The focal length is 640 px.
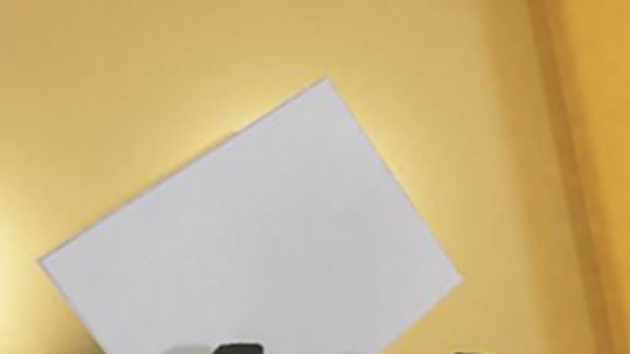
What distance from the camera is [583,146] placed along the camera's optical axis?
0.694 ft

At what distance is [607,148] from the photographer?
0.660 ft

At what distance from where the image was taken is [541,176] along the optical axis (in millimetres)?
211

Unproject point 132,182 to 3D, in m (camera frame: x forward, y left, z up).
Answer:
(0.173, 0.048, -0.002)

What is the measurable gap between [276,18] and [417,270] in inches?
3.64

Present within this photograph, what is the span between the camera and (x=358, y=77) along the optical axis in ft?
0.644

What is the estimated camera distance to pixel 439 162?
20.0cm

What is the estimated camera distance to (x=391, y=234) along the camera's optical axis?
0.452 feet

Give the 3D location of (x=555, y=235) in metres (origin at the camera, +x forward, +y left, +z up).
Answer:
(0.209, -0.081, -0.020)

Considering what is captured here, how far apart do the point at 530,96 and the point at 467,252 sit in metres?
0.060

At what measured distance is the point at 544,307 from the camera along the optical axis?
20.4cm

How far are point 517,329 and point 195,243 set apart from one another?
0.397ft

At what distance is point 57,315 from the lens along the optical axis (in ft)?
0.536
